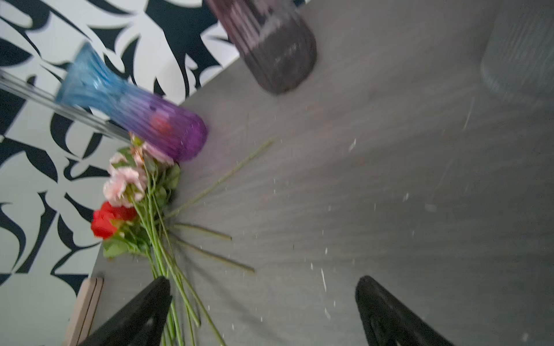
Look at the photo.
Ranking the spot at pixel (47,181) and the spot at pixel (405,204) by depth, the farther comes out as the spot at pixel (47,181).
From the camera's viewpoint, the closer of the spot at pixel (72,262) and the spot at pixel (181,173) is the spot at pixel (181,173).
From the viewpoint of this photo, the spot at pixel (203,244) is 32.0 cm away.
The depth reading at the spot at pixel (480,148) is 15.7 cm.
